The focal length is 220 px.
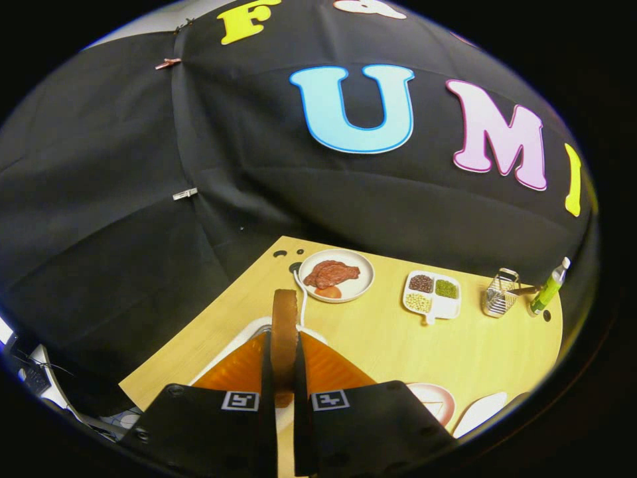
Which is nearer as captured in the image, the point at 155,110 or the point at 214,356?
the point at 214,356

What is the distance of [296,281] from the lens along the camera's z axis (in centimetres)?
57.7

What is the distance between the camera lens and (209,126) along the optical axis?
643 mm

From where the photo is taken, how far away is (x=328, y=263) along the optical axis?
0.62 m

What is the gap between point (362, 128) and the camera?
51.0 cm

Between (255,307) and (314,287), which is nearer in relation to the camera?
(255,307)

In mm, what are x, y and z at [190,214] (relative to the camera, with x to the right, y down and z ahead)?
(-501, -120, 752)

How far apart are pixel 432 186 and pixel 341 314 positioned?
1.479 ft

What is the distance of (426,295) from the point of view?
47.9 centimetres

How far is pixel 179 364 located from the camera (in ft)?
1.00

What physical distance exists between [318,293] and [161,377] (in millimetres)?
436

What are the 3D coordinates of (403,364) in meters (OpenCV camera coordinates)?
(0.178, 0.274, 0.337)

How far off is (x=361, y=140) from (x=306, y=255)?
1.426 ft

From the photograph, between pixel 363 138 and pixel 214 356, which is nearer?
pixel 214 356

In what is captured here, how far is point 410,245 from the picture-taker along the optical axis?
0.65 metres

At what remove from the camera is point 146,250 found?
1.938 feet

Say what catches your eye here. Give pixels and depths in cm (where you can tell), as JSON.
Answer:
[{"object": "meat plate", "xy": [350, 292], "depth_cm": 53.4}, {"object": "bread slice", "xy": [284, 325], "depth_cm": 10.9}, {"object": "grater", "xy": [499, 293]}, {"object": "toaster", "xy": [253, 332]}, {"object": "bean tray", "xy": [431, 307], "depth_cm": 44.2}, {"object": "bottle", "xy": [547, 287]}]

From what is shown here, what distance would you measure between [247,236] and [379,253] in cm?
54.4
